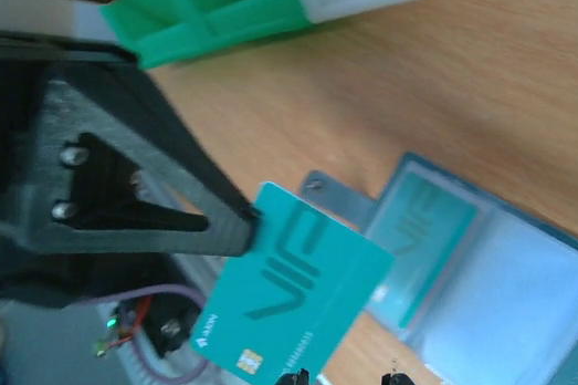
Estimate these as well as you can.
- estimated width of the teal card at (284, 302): 0.053 metres.
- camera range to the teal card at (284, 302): 0.169 metres.
